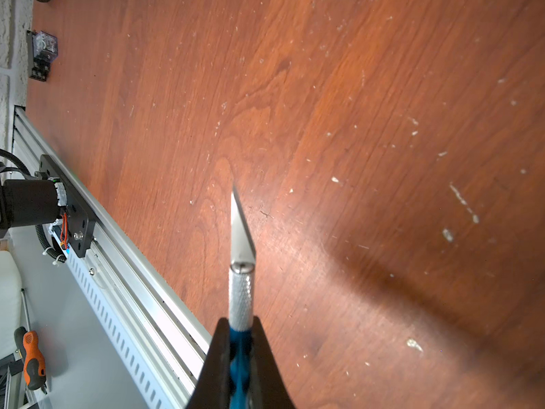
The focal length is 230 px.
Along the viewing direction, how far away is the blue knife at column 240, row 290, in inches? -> Approximately 2.8 inches
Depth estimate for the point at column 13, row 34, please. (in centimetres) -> Approximately 36.7 centimetres
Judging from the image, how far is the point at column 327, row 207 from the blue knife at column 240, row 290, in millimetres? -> Approximately 88 millimetres
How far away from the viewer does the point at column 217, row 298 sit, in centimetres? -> Approximately 18.9 centimetres
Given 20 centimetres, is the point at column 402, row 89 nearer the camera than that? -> Yes
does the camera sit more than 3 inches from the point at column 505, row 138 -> Yes
